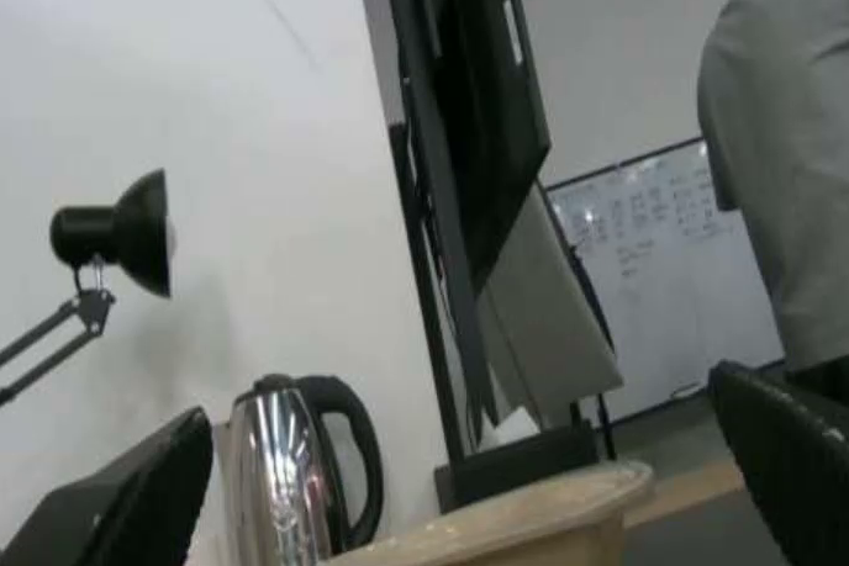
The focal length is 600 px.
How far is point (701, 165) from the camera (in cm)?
281.0
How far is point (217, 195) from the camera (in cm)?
91.7
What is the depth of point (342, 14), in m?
0.958
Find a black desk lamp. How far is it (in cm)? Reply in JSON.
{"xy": [130, 234], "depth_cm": 69.2}
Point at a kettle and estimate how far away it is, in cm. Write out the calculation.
Pixel: (290, 524)
Opposite edges: (226, 507), (382, 500)
Apparent span = √((382 - 226)² + (507 - 500)²) = 156 px
Actual span ≈ 20.0 cm
Distance from the camera = focal length × actual span / apparent span = 600 × 20.0 / 156 = 76.9 cm
